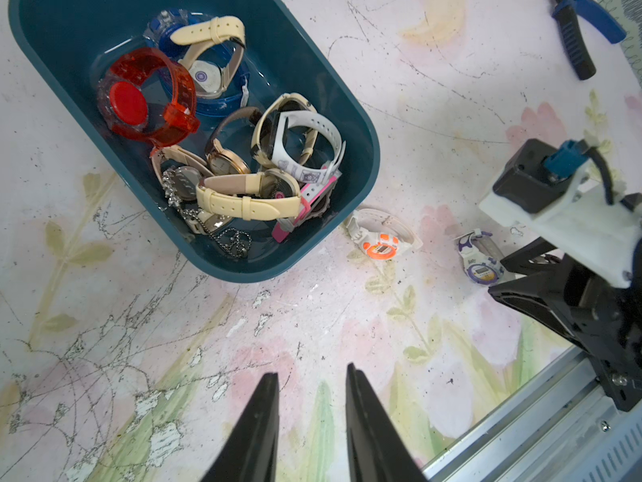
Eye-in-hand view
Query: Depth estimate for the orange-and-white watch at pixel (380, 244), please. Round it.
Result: 24 centimetres
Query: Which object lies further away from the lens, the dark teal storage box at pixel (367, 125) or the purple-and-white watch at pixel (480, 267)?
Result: the purple-and-white watch
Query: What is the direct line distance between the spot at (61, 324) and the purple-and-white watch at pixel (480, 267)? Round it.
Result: 36 centimetres
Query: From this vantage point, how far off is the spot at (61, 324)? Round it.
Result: 19 centimetres
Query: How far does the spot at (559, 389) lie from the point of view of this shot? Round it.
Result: 30 centimetres
